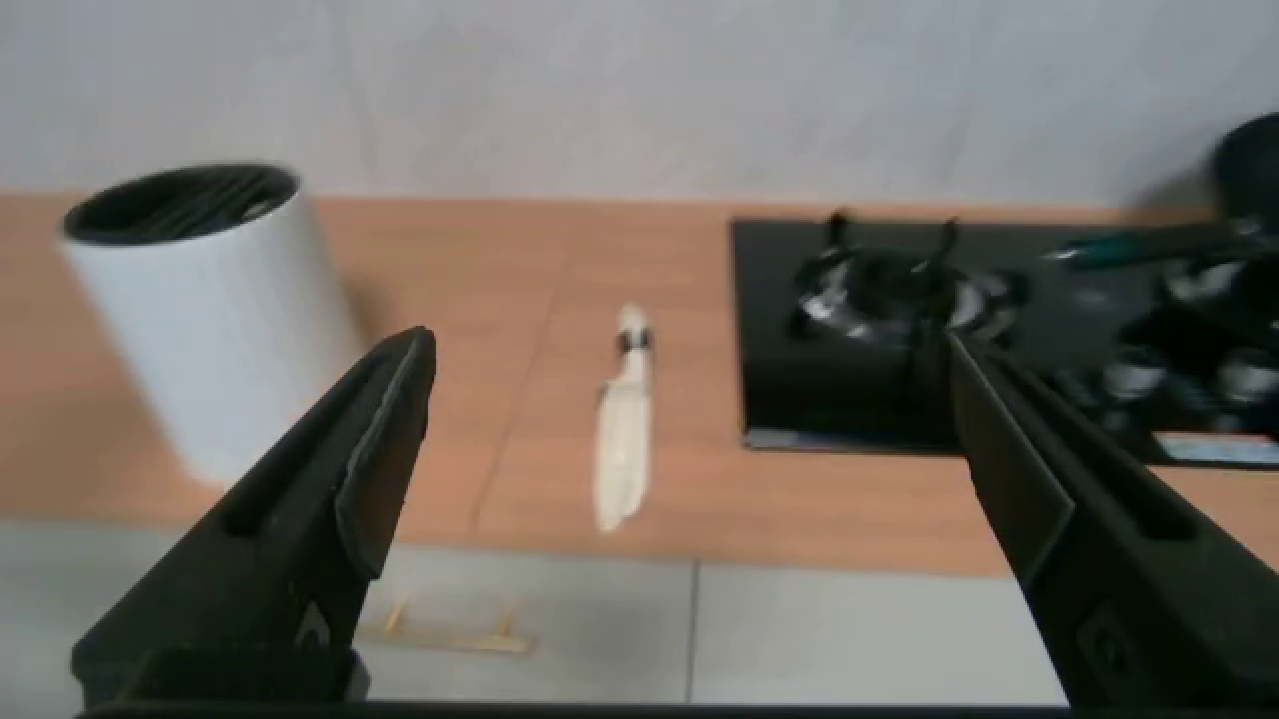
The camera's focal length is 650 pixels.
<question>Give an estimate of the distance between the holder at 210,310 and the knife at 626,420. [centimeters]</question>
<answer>28.5 centimeters</answer>
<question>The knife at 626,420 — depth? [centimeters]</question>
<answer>49.3 centimeters</answer>
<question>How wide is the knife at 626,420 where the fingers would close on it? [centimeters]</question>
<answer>4.3 centimeters</answer>
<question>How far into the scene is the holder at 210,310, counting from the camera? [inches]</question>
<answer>16.1 inches</answer>
